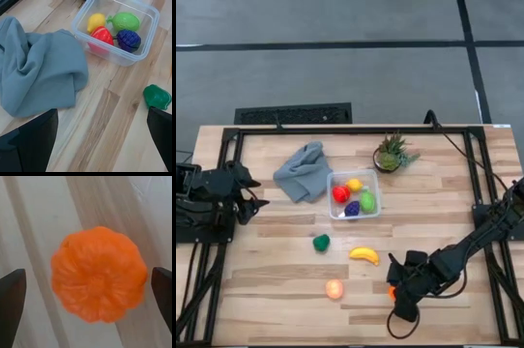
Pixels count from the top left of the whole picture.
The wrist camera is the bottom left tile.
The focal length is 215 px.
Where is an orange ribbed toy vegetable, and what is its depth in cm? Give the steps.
Position in the image: (99, 275)
Endpoints: (78, 232), (118, 319)
Span in the image = √((118 - 78)² + (319 - 232)²) = 96 px
Real span ≈ 4.8 cm
Depth = focal length · real span / span in the image = 215 · 4.8 / 96 = 10.8 cm
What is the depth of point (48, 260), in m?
0.15
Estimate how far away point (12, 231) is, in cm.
15.6
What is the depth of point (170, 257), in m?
0.13
